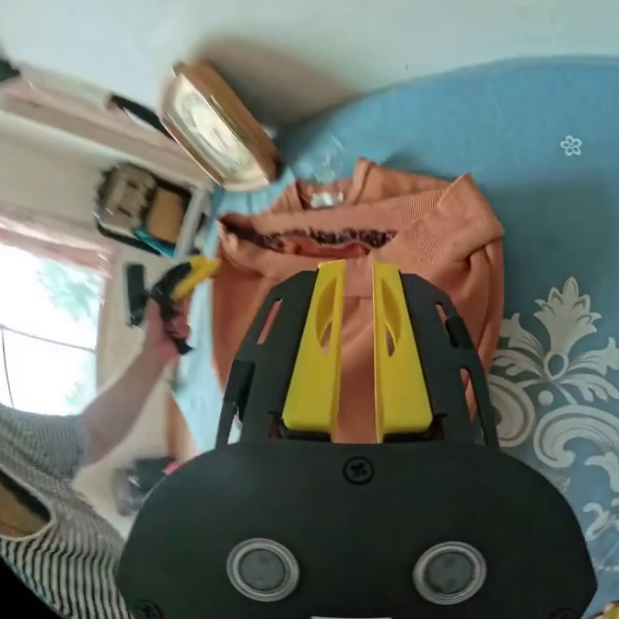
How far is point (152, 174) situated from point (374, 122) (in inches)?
115.63

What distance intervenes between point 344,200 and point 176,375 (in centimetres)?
136.0

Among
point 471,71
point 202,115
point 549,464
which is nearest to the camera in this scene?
point 549,464

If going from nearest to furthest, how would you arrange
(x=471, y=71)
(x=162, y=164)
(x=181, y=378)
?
(x=471, y=71) < (x=181, y=378) < (x=162, y=164)

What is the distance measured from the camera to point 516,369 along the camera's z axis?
0.820ft

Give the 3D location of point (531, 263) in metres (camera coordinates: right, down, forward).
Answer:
(0.272, -0.049, 0.239)

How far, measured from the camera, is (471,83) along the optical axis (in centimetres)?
28.9

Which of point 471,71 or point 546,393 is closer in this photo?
point 546,393

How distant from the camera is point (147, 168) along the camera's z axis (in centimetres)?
225.1

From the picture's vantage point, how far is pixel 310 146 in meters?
0.66

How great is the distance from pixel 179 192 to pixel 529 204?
135.99 inches

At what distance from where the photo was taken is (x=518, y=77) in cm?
21.7

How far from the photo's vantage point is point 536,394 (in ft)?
0.74

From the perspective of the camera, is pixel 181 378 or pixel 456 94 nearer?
pixel 456 94

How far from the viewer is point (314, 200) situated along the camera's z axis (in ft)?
1.89

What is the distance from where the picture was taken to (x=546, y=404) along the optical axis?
0.706ft

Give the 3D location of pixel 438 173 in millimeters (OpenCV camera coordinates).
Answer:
(205, -219, 346)

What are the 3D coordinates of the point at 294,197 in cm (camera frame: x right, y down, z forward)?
(-4.7, -29.0, 64.4)

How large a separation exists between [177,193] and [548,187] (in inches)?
136.61

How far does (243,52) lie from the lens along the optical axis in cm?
47.5

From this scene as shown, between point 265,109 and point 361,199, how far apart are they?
610mm

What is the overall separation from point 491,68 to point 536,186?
0.28 m

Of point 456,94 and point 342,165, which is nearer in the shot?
point 456,94
